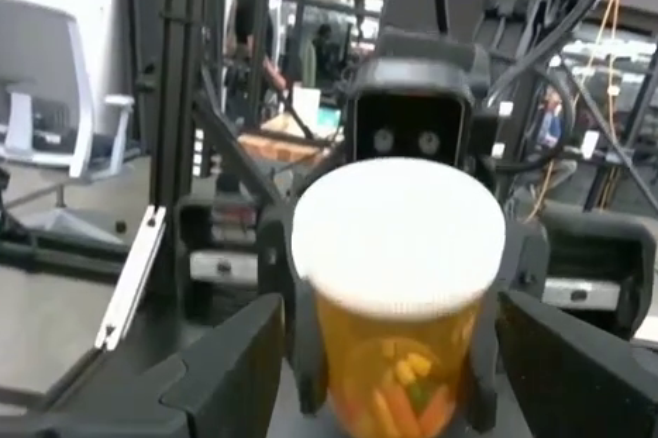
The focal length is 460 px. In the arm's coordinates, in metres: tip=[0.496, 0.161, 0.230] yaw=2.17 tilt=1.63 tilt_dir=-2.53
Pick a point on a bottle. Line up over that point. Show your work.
Bottle: pixel (399, 318)
Going straight down, the gripper lands at: (400, 317)
Error right in the picture ≈ -0.004 m
Error up in the picture ≈ -0.026 m
Picture right, in the arm's axes = (cos(yaw), sin(yaw)) = (cos(2.17), sin(2.17)) = (-0.564, 0.826)
Picture up, in the arm's axes = (-sin(yaw), cos(yaw)) = (-0.826, -0.564)
Move = error right × picture right + error up × picture up = -0.004 × (-0.564, 0.826) + (-0.026) × (-0.826, -0.564) = (0.024, 0.011) m
New position = tip + move = (0.496, 0.161) + (0.024, 0.011) = (0.520, 0.172) m
Distance to move = √(0.024² + 0.011²) = 0.026 m
Already lined up (within 0.02 m)? 0.026 ≥ 0.02, so no
